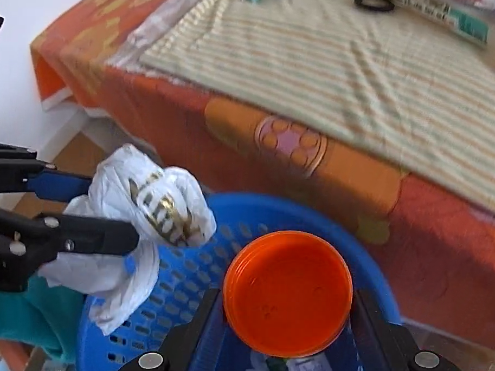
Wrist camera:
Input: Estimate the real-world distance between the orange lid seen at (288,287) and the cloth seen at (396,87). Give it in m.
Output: 0.174 m
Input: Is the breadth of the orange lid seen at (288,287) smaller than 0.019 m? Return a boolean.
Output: false
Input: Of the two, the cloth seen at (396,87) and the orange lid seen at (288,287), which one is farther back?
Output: It would be the cloth.
